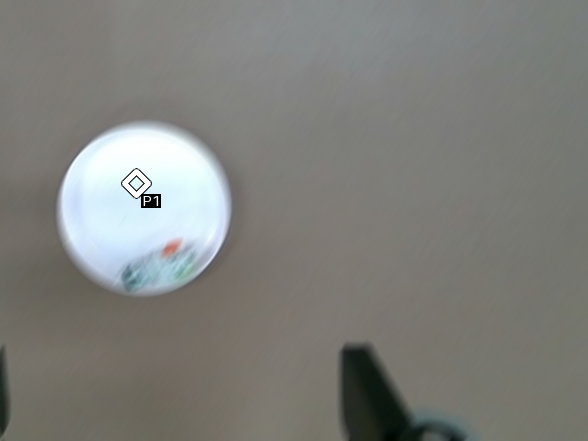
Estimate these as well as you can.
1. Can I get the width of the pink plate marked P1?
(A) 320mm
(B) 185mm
(B) 185mm
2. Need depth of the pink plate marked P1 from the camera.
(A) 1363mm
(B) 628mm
(B) 628mm
